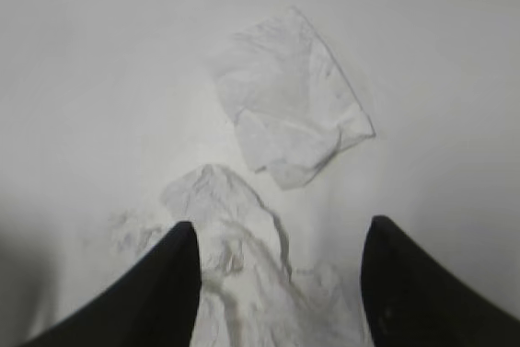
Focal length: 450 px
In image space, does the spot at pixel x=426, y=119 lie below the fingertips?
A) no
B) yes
A) no
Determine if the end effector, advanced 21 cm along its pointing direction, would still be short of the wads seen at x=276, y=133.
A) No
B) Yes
A) No
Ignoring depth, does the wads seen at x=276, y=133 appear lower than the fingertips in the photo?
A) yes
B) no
B) no
